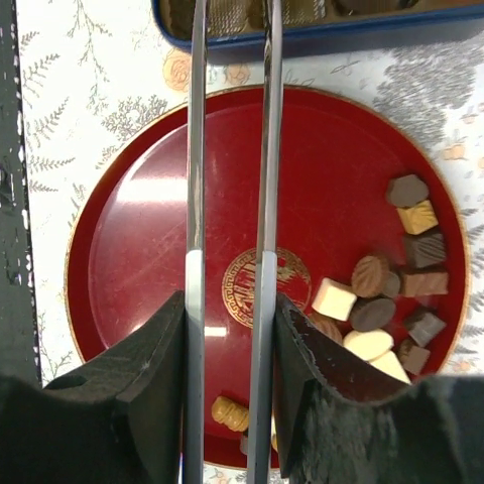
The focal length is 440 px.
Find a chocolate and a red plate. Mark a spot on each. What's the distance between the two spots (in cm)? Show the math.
Chocolate: pixel (408, 189), depth ≈ 31.6 cm
Red plate: pixel (346, 150), depth ≈ 32.4 cm
Difference in the image plane ≈ 5.3 cm
Depth difference = 32.4 − 31.6 = 0.8 cm
Total distance = √(difference in the image plane² + depth difference²) = √(5.3² + 0.8²) = 5.4 cm
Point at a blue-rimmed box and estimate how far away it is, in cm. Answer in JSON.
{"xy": [414, 25], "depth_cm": 23.5}
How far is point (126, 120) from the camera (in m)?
0.319
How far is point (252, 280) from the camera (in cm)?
34.7
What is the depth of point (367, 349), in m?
0.344
